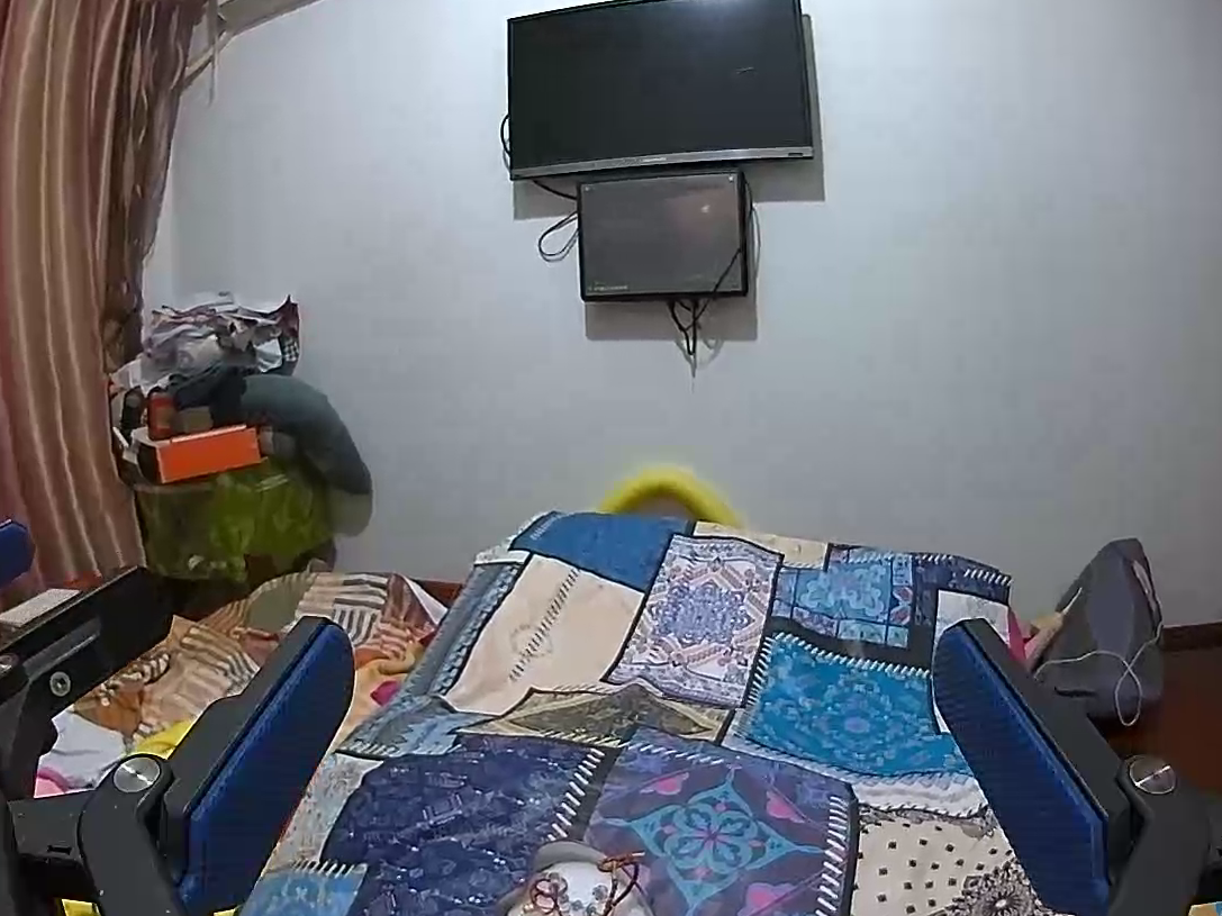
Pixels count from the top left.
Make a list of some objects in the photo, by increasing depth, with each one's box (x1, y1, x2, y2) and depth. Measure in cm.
gray backpack: [1034, 539, 1164, 726], 125.4 cm
orange box: [137, 426, 262, 483], 147.7 cm
small black monitor: [578, 171, 750, 300], 156.7 cm
yellow round object: [600, 466, 741, 526], 176.0 cm

